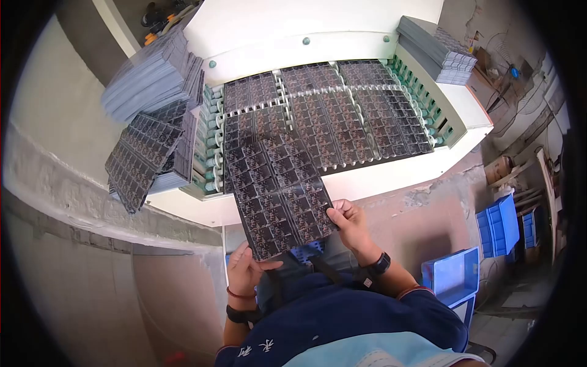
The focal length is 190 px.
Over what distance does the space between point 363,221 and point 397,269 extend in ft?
0.481

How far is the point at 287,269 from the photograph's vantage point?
0.545 m

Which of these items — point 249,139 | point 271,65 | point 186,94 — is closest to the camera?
point 186,94

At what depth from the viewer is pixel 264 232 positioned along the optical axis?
0.342 m

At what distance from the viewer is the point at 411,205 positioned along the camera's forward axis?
121.0cm

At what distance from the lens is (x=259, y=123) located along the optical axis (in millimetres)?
483

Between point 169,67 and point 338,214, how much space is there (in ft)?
1.508

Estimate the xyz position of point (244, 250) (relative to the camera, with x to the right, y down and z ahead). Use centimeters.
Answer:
(-8.3, 13.9, 33.2)

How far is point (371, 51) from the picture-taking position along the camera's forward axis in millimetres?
520

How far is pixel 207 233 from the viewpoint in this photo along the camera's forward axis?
1.106 metres

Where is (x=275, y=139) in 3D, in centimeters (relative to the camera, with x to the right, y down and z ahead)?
(-2.7, -8.1, 39.6)

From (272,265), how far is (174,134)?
1.017 ft

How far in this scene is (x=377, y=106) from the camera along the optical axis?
461 millimetres

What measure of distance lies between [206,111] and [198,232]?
0.774 metres

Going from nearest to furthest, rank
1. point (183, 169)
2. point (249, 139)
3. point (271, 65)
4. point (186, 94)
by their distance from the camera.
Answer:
point (183, 169) < point (186, 94) < point (249, 139) < point (271, 65)

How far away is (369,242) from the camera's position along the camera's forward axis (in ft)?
1.057

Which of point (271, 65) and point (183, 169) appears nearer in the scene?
point (183, 169)

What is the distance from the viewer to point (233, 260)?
32.8 cm

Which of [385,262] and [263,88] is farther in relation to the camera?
[263,88]

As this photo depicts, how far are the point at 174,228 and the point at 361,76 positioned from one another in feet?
3.339

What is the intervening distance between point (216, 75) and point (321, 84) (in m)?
0.344

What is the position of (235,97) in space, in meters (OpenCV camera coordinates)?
(-0.169, -0.253, 0.540)

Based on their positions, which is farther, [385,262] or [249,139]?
[249,139]
